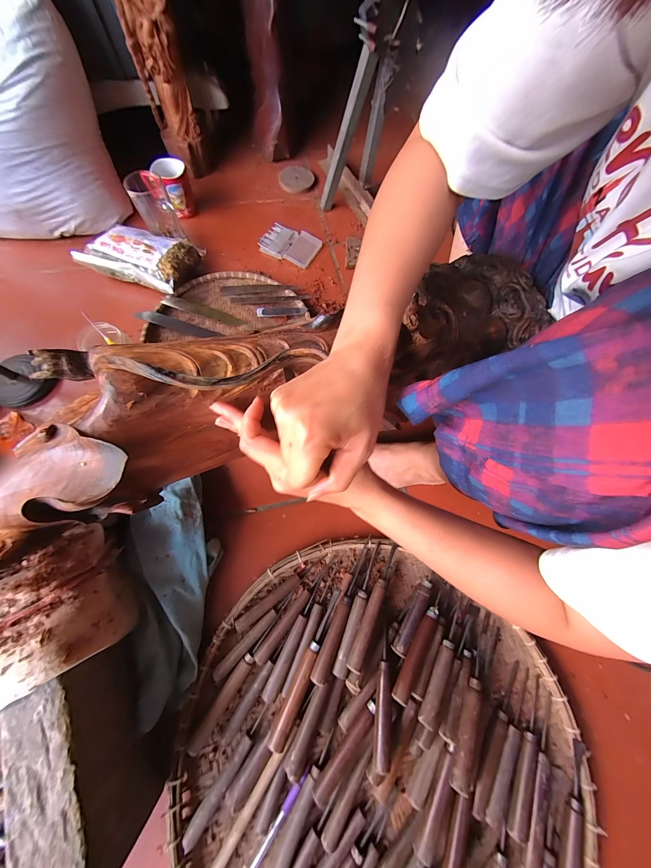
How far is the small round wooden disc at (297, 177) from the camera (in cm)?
76.8
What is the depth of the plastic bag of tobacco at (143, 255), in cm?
61.2
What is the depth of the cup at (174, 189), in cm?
67.6
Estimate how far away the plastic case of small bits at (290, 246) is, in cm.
68.3
